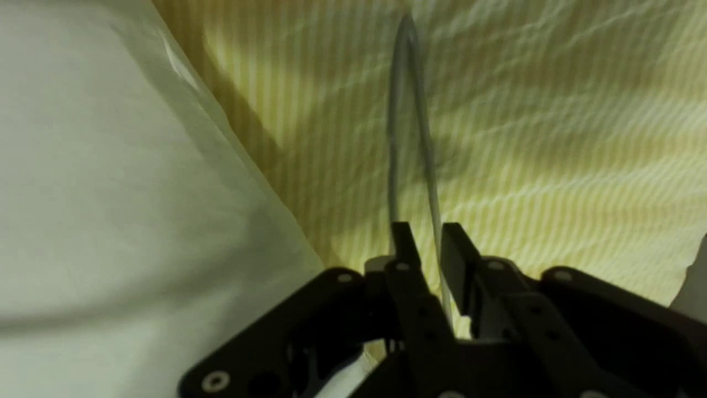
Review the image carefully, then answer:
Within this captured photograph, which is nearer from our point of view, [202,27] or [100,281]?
[100,281]

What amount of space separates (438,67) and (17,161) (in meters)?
0.19

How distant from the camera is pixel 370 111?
23.7 centimetres

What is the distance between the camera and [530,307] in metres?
0.10

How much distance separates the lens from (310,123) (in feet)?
0.77

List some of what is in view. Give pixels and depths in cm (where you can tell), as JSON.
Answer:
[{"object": "hanger", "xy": [392, 143]}, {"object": "big pillow", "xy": [127, 183], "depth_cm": 12.6}]

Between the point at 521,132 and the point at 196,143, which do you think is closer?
the point at 196,143

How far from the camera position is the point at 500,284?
0.12 meters

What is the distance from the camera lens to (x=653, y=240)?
0.31 metres

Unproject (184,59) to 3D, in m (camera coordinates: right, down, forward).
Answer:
(-0.064, -0.053, 0.150)

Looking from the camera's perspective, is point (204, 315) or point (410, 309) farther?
point (204, 315)

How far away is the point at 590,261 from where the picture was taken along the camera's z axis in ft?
1.02

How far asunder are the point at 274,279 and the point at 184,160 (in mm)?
61

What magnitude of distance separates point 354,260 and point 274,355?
199mm

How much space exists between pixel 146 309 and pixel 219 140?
0.06 meters

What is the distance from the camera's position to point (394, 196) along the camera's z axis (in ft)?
0.86

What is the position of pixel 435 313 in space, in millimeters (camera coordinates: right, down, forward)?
(19, 27, 98)

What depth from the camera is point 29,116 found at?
105 millimetres
